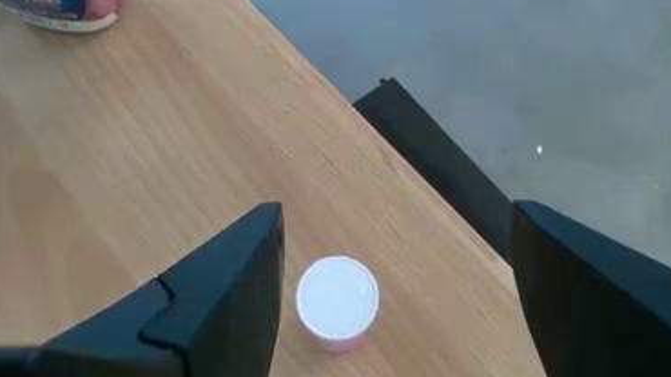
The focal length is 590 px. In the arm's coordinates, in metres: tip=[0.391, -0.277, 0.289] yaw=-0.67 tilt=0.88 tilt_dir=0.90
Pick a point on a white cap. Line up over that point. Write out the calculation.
White cap: at (336, 294)
Going straight down, the gripper lands at: (379, 352)
Gap right in the picture ≈ -0.015 m
Gap up in the picture ≈ 0.007 m
Picture right, in the arm's axes = (cos(yaw), sin(yaw)) = (cos(-0.67), sin(-0.67)) = (0.784, -0.621)
Picture up, in the arm's axes = (-sin(yaw), cos(yaw)) = (0.621, 0.784)
Move = gap right * picture right + gap up * picture up = -0.015 * (0.784, -0.621) + 0.007 * (0.621, 0.784) = (-0.007, 0.015) m
New position = tip + move = (0.391, -0.277) + (-0.007, 0.015) = (0.384, -0.262) m
Distance to move = sqrt((-0.007)^2 + 0.015^2) = 0.017 m
Lined up already (within 0.02 m)? 0.017 < 0.02, so yes
